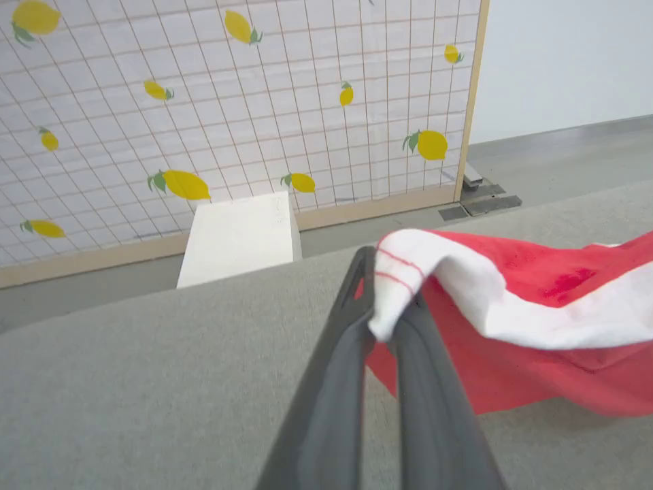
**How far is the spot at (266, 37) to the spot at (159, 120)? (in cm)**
24.9

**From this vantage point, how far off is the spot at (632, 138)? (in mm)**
979

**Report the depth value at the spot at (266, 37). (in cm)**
57.2

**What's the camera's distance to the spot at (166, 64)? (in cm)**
58.3

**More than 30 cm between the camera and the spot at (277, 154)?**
yes

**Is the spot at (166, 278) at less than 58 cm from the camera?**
no

